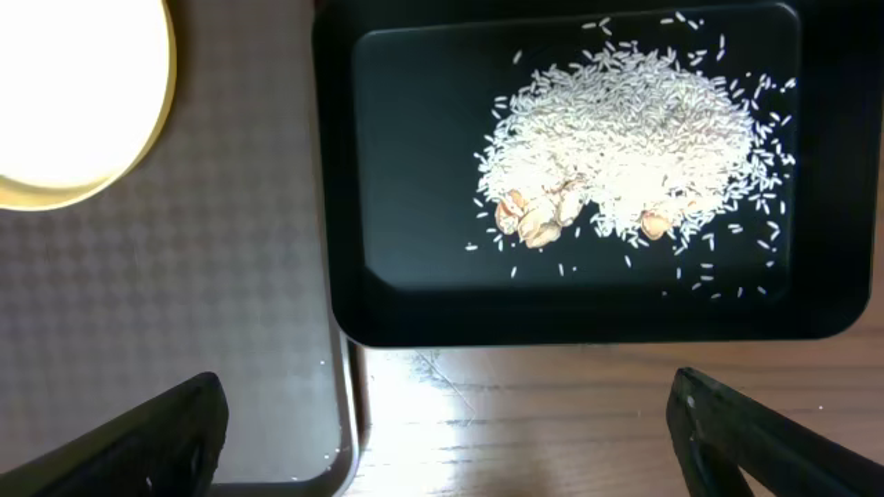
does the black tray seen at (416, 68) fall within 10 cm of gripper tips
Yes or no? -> no
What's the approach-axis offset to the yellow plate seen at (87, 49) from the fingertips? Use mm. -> 221 mm more.
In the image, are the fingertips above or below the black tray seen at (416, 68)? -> In the image, the fingertips are below the black tray seen at (416, 68).
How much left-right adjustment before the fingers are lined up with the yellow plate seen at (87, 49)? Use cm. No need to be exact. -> Close to 21 cm to the left.
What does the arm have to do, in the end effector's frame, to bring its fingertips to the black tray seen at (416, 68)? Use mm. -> You'd move 14 mm to the left, 58 mm up and 206 mm forward.
